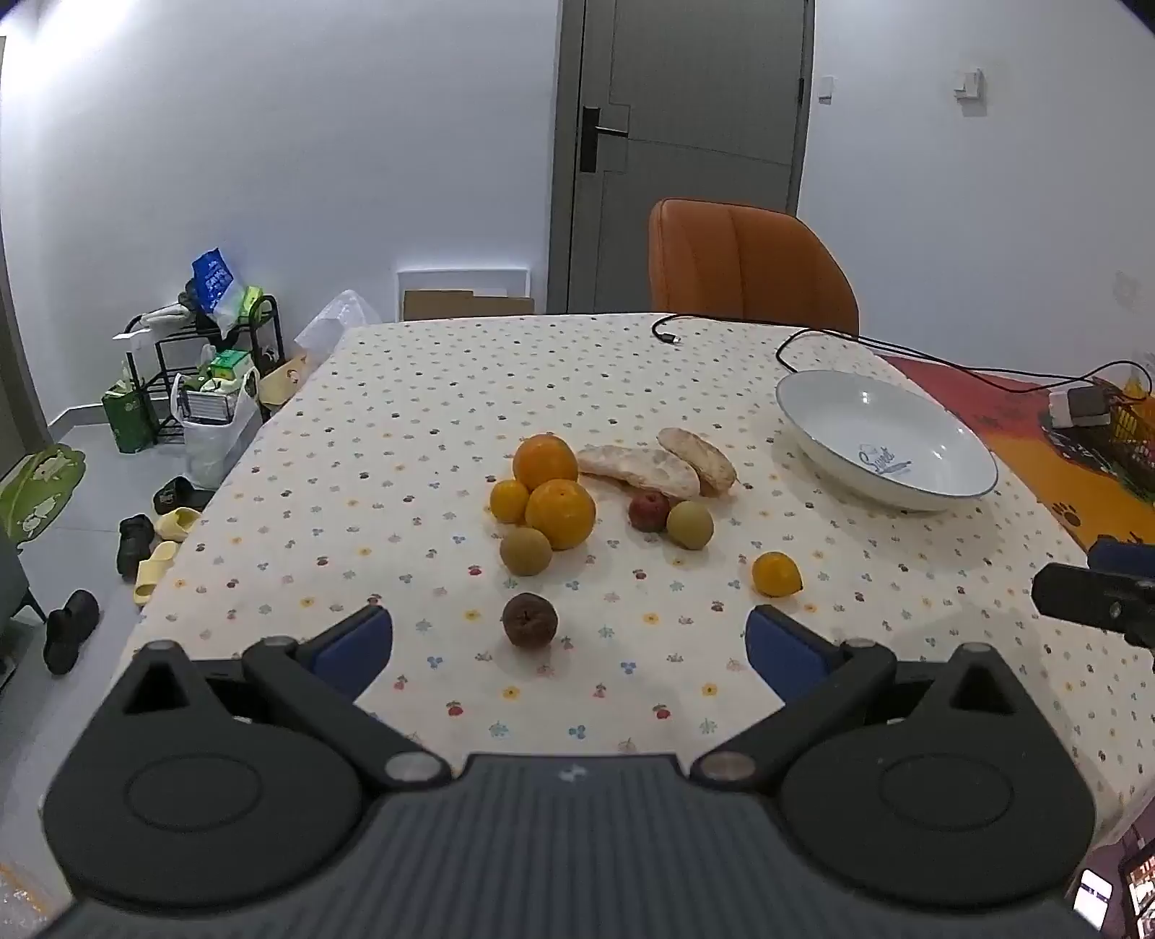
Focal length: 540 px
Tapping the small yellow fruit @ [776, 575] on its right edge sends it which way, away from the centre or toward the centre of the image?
toward the centre

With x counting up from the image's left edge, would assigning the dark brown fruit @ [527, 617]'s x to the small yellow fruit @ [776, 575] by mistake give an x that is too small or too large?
too small

